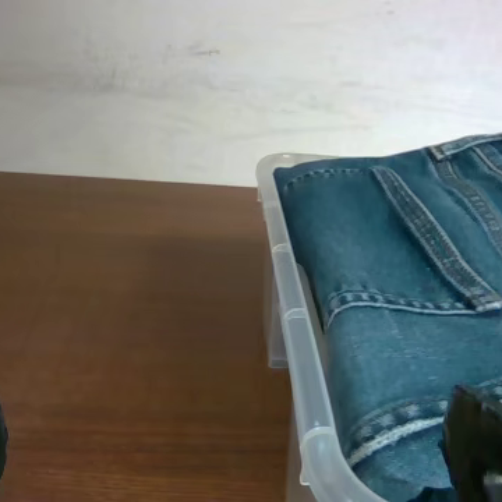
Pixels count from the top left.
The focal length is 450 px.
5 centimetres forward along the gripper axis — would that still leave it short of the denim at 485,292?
Yes
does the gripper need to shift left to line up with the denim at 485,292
No
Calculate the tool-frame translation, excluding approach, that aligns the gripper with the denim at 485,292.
Go 12.3 centimetres right and 3.9 centimetres down.
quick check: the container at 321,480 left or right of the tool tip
Right for the container at 321,480.
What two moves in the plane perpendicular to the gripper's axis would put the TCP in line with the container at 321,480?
Go 2.7 centimetres right and 4.3 centimetres down.
